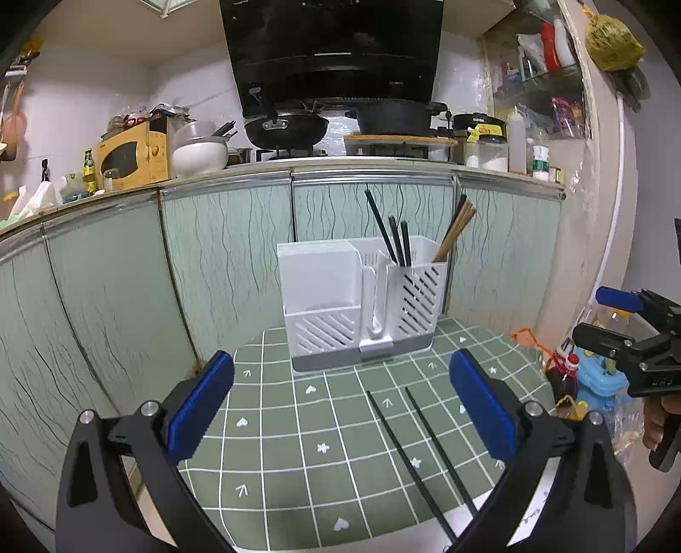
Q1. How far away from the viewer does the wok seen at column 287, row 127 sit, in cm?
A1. 75.8 centimeters

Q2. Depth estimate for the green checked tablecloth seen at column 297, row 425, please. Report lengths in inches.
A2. 11.5 inches

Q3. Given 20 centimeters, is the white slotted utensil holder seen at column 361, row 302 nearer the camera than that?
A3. No

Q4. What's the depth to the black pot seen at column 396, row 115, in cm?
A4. 76.2 centimeters

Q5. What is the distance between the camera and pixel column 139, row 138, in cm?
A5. 71.3 centimeters

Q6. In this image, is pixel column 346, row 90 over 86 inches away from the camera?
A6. No

